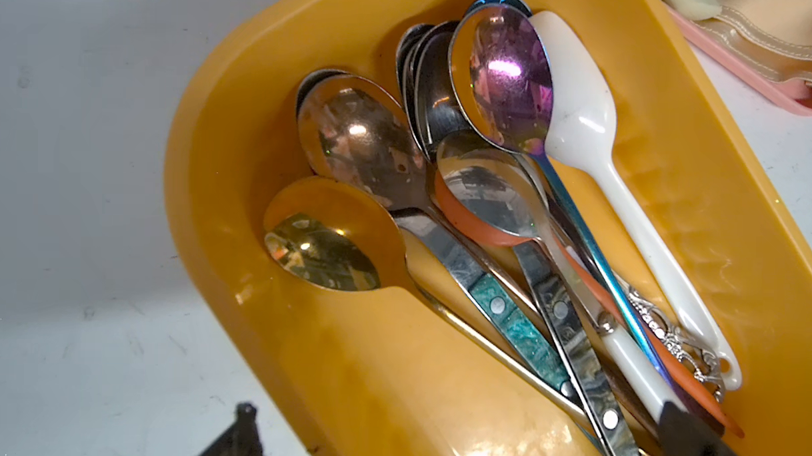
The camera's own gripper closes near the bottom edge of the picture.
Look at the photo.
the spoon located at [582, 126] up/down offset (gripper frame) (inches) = up by 0.9
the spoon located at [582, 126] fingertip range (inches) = 5.0
